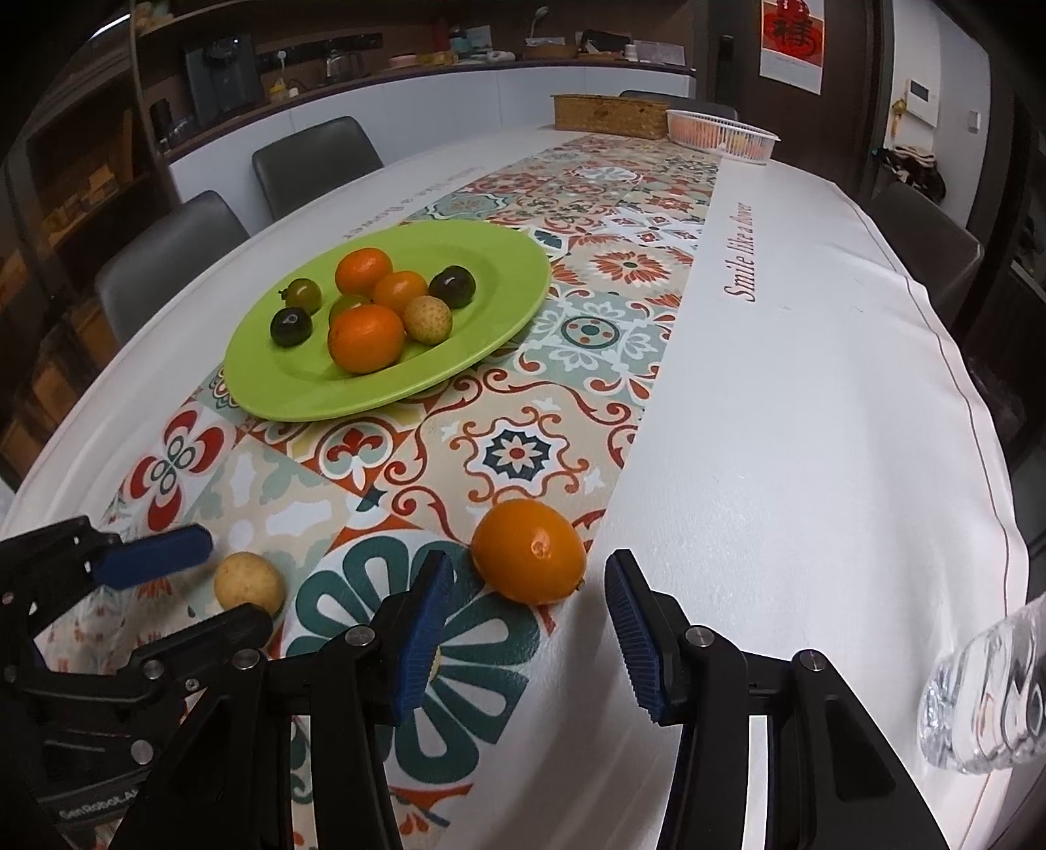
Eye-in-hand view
the orange at (524, 547)_width: 3.6 centimetres
farther from viewpoint the green plate at (285, 385) vs the wicker box at (590, 113): the wicker box
deeper of the tan round fruit at (426, 317) and the orange at (524, 547): the tan round fruit
